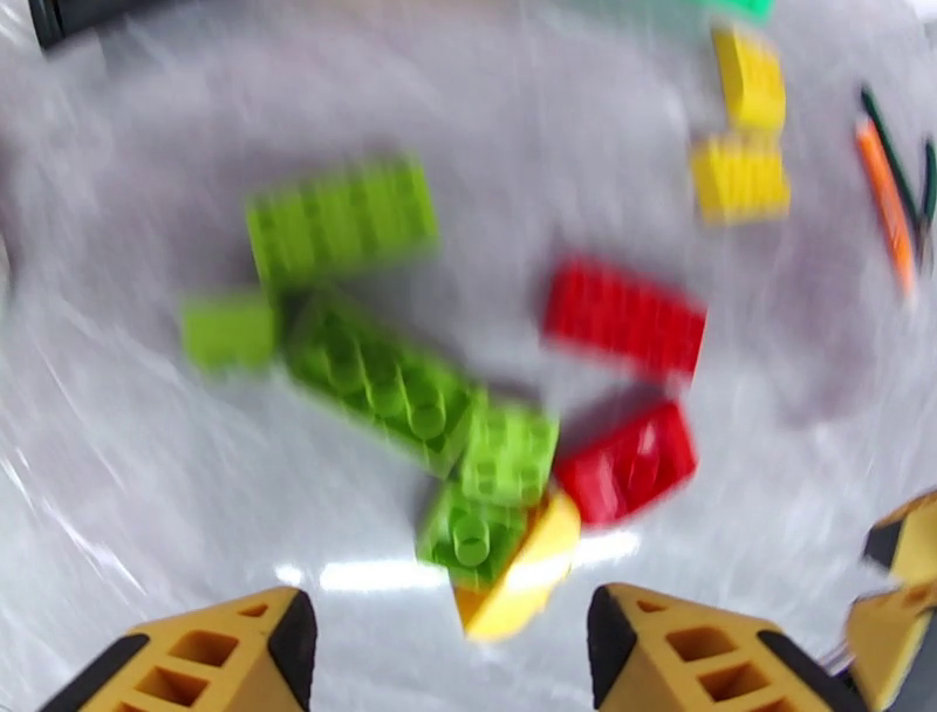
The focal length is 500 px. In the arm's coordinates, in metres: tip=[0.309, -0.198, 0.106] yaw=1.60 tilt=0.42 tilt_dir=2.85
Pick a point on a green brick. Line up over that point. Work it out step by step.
Green brick: at (340, 224)
Where the gripper would land: (423, 470)
Gap right in the image ≈ -0.029 m
Gap up in the image ≈ 0.090 m
Image right, in the arm's axes = (cos(yaw), sin(yaw)) = (cos(1.60), sin(1.60)) = (-0.029, 1.000)
Image up, in the arm's axes = (-sin(yaw), cos(yaw)) = (-1.000, -0.029)
Move = gap right × image right + gap up × image up = -0.029 × (-0.029, 1.000) + 0.090 × (-1.000, -0.029) = (-0.089, -0.032) m
New position = tip + move = (0.309, -0.198) + (-0.089, -0.032) = (0.220, -0.230) m
Length of the move = √((-0.089)² + (-0.032)²) = 0.095 m
Lined up already (within 0.02 m)? 0.095 ≥ 0.02, so no
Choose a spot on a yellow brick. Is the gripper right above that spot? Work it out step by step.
Yellow brick: at (753, 80)
Where the gripper would land: (423, 470)
Gap right in the image ≈ 0.158 m
Gap up in the image ≈ 0.184 m
Image right, in the arm's axes = (cos(yaw), sin(yaw)) = (cos(1.60), sin(1.60)) = (-0.029, 1.000)
Image up, in the arm's axes = (-sin(yaw), cos(yaw)) = (-1.000, -0.029)
Move = gap right × image right + gap up × image up = 0.158 × (-0.029, 1.000) + 0.184 × (-1.000, -0.029) = (-0.189, 0.153) m
New position = tip + move = (0.309, -0.198) + (-0.189, 0.153) = (0.120, -0.045) m
Length of the move = √((-0.189)² + 0.153²) = 0.243 m
Lined up (within 0.02 m)? 0.243 ≥ 0.02, so no
